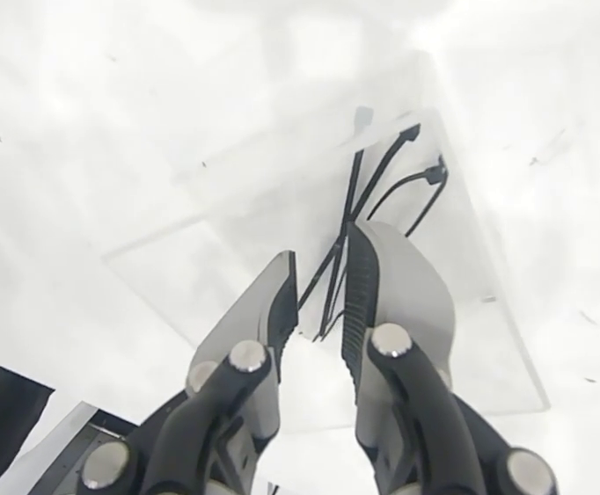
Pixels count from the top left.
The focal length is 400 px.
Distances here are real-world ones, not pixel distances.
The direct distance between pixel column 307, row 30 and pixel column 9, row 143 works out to 0.114 metres.
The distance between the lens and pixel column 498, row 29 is 0.088 metres.
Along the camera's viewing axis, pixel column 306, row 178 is 0.123 metres out.
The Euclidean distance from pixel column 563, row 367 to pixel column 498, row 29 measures 0.126 metres.
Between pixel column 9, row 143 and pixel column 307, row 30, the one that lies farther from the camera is pixel column 9, row 143.
